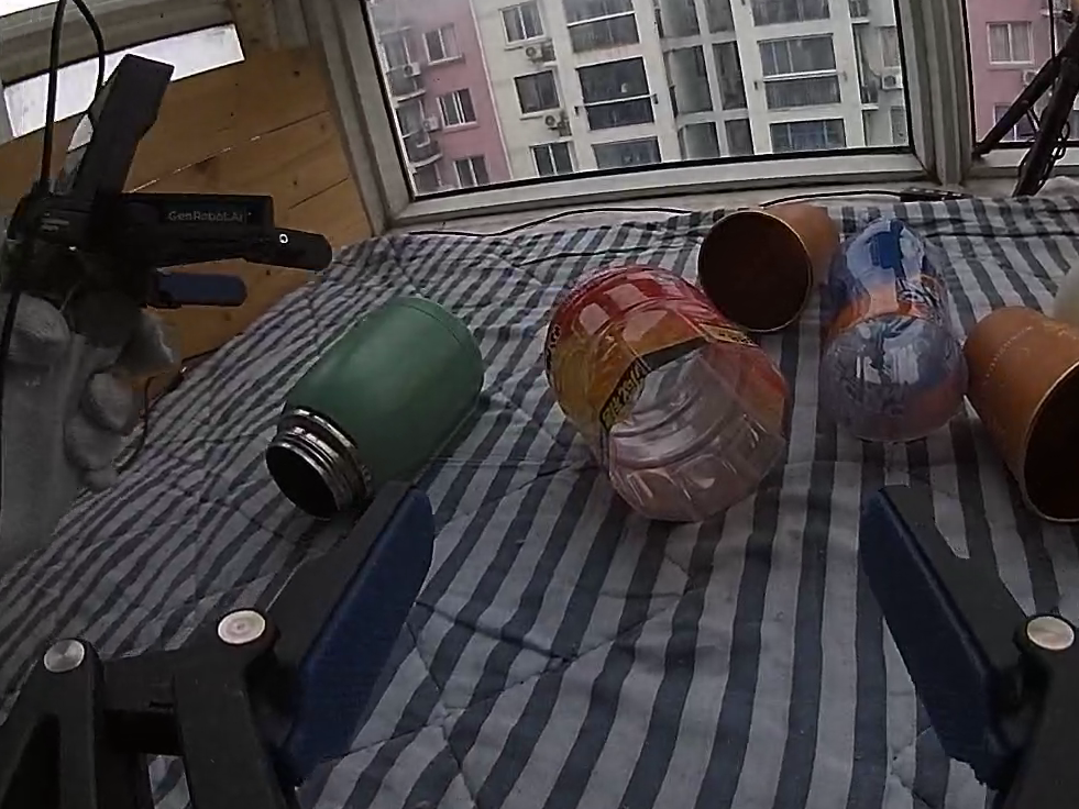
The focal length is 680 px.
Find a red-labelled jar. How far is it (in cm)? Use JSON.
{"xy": [667, 403], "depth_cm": 24.5}
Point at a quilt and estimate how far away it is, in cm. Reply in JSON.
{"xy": [695, 700], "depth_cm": 18.9}
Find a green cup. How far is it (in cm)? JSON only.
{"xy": [377, 399], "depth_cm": 30.8}
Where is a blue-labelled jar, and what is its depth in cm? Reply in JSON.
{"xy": [894, 343], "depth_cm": 26.7}
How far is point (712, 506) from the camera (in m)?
0.268
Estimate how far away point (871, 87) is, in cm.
66.1
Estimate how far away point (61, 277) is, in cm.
20.1
